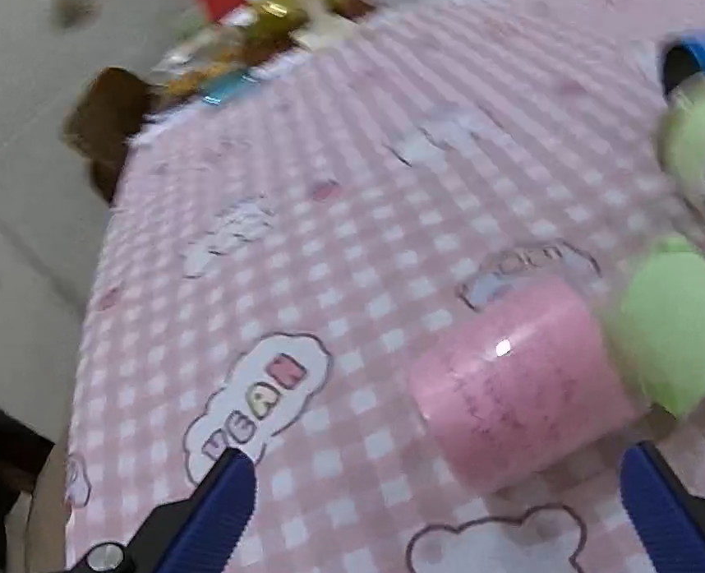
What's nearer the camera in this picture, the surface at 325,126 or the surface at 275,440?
I'd say the surface at 275,440.
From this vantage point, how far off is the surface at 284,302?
Depth: 29 centimetres.
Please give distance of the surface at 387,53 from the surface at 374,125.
~16 centimetres
